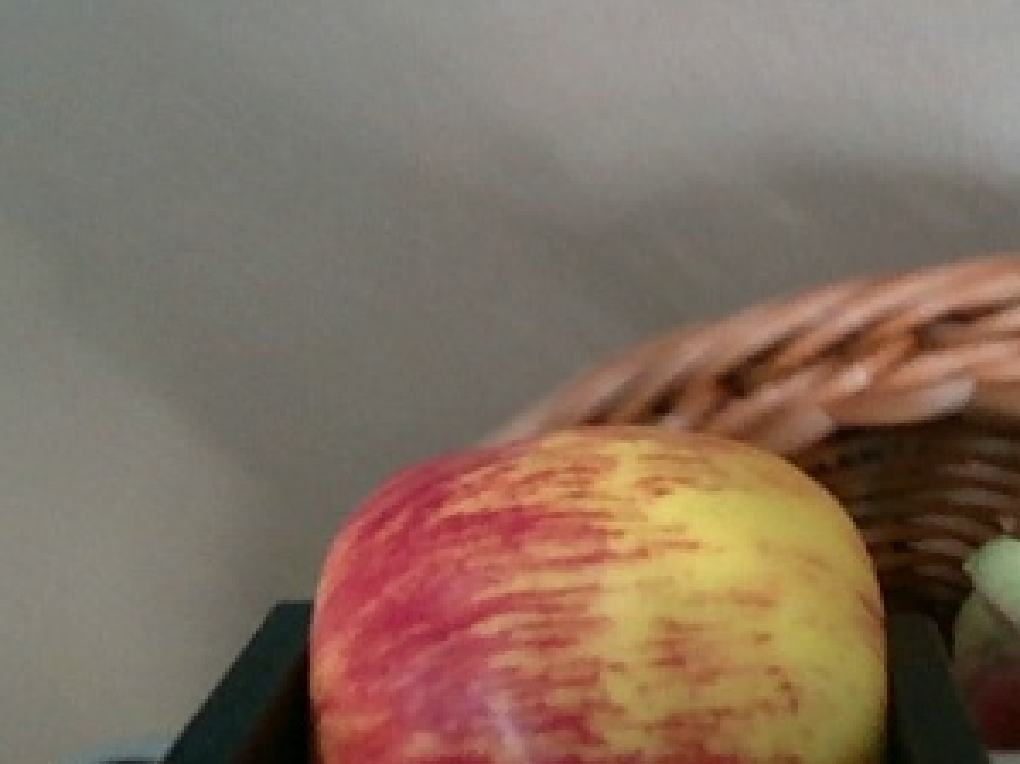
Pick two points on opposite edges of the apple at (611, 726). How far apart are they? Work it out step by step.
Actual span: about 5.5 cm
Edge pixels: (315, 726), (885, 726)
Span in pixels = 885 - 315 = 570 px
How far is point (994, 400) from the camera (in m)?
0.19
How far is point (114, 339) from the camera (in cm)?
26.3
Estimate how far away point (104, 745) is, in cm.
27.3
